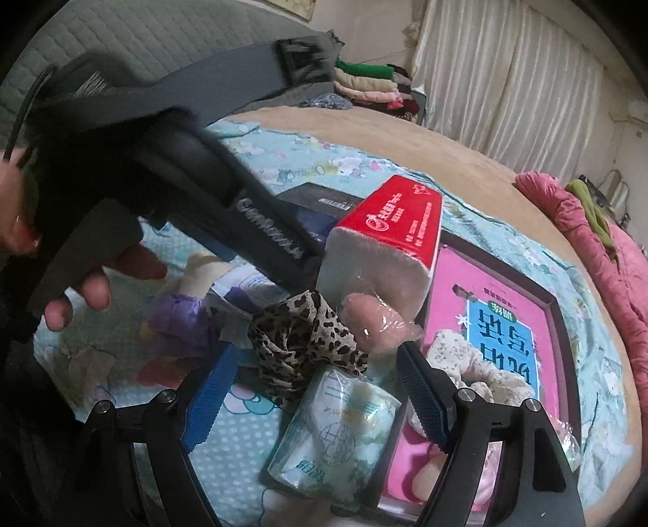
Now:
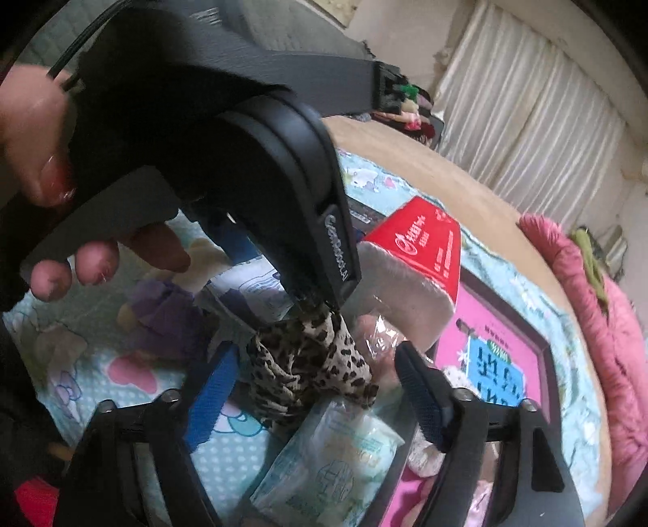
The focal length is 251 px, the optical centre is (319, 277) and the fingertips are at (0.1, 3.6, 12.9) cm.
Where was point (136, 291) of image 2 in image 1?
[151, 307]
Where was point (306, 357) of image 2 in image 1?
[298, 334]
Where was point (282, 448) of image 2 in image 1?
[290, 419]
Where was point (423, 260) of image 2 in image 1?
[394, 234]
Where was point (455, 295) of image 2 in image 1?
[430, 261]
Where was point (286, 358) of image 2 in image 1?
[281, 337]
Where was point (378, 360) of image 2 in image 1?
[370, 336]
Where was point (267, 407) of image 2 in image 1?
[274, 385]
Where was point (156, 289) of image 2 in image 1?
[168, 301]
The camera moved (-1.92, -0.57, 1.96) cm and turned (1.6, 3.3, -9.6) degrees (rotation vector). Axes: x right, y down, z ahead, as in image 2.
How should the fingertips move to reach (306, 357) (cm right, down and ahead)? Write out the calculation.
Match in image 1: (298, 334)
Lens distortion: small
Corrected for the turn = (298, 334) rotated by (-1.6, -3.3, 9.6) degrees = (273, 336)
Parallax in x = 273 − 306 = -33 px
Pixels from centre = 273 − 319 = -46 px
Depth = (focal length × move right − pixels from centre × move ahead) / parallax = (251 × (-1.92) − (-46) × 1.96) / (-33) = (-481.92 − (-90.16)) / (-33) = -391.76 / (-33) = 11.9 cm
Right of the camera = (x − centre x) × depth / focal length = (306 − 319) × 11.9 / 251 = -0.6 cm
Down from the camera = (y − centre y) × depth / focal length = (357 − 277) × 11.9 / 251 = 3.8 cm
From the fingertips = (right, down, depth) − fingertips = (-0.6, 3.8, 11.9) − (0.1, 3.6, 12.9) = (-0.7, 0.2, -1.0) cm
Would closing now pinch that exact spot? yes
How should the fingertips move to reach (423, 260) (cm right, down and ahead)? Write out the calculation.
Match in image 1: (394, 234)
Lens distortion: too large to triangulate
Estimated depth ≈ 14.4 cm
Right of the camera ≈ 6.3 cm
Down from the camera ≈ -1.0 cm
From the fingertips = (right, down, depth) − fingertips = (6.3, -1.0, 14.4) − (0.1, 3.6, 12.9) = (6.2, -4.6, 1.5) cm
Would closing now pinch that exact spot? no
